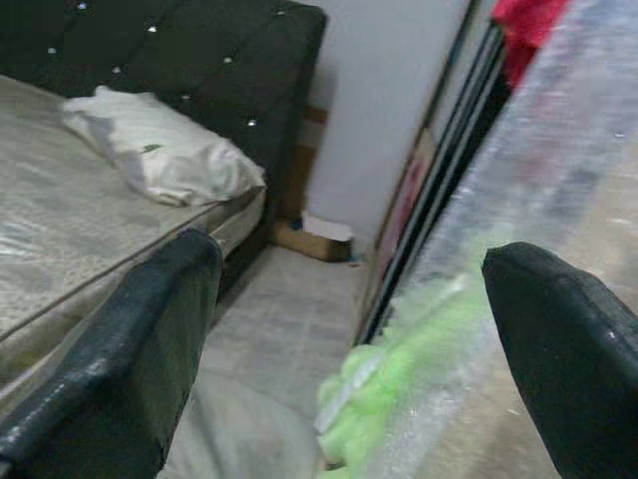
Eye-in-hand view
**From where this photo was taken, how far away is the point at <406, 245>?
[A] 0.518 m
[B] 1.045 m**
B

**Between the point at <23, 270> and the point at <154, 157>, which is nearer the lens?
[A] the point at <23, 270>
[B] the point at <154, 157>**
A

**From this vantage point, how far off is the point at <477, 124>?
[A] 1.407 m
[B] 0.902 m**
B

